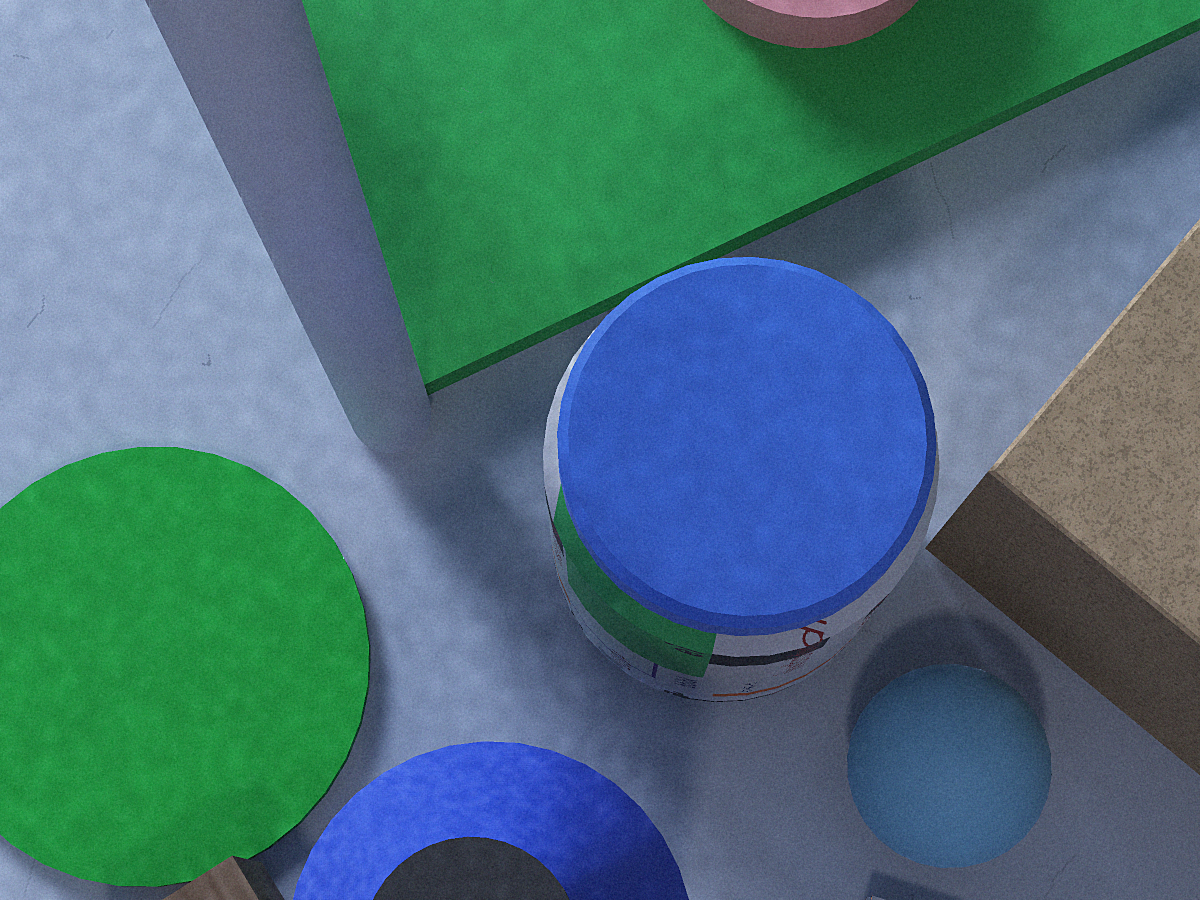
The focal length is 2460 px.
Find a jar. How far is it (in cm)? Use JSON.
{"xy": [737, 476], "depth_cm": 43.9}
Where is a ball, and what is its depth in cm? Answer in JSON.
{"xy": [949, 766], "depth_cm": 49.9}
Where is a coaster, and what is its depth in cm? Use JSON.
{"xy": [170, 665], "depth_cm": 54.1}
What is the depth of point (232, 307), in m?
0.562
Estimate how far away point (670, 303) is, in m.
0.445
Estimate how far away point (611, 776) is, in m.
0.541
